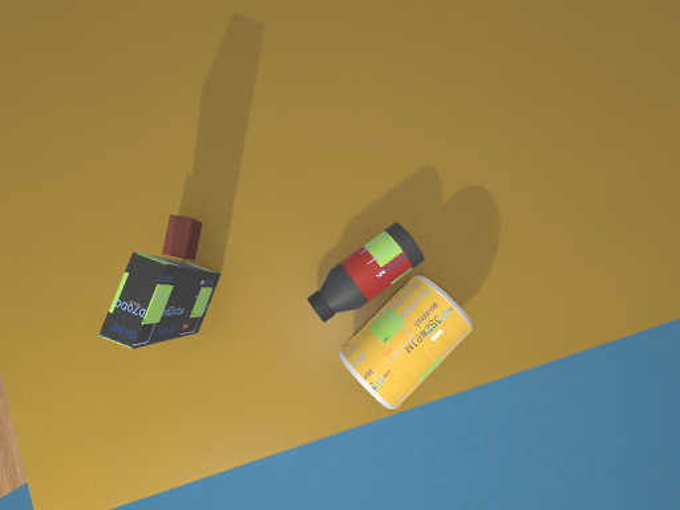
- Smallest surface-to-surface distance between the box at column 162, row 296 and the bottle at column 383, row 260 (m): 0.10
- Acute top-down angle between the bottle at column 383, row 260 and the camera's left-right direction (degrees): 36
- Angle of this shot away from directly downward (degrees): 6
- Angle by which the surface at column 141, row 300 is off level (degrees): 0
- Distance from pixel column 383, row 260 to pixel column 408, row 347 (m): 0.08
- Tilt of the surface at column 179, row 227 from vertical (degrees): 90
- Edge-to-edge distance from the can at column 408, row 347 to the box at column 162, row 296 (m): 0.15
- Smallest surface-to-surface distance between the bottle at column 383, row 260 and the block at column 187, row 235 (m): 0.13
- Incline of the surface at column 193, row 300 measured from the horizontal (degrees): 90
